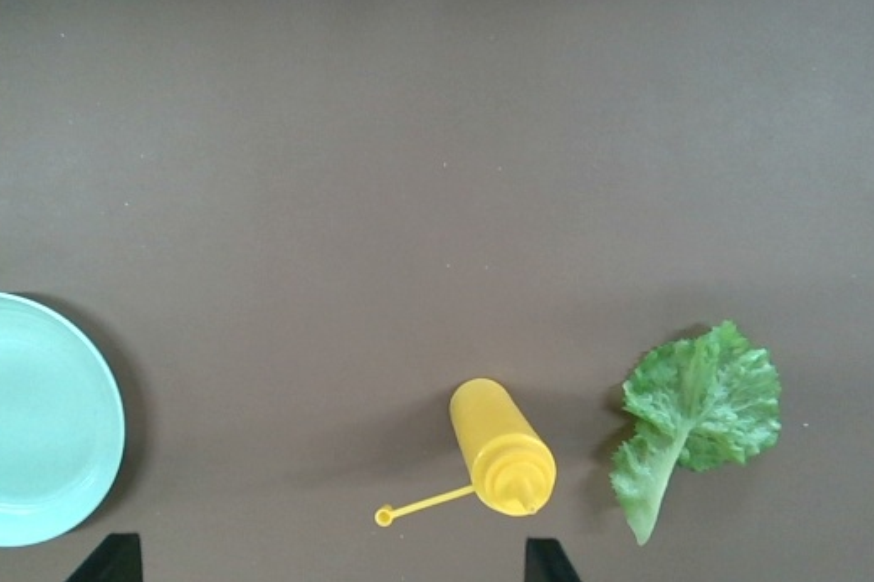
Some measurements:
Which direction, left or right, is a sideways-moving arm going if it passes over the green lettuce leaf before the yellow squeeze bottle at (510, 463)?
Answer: left
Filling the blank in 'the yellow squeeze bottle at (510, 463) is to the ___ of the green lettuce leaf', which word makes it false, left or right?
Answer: right
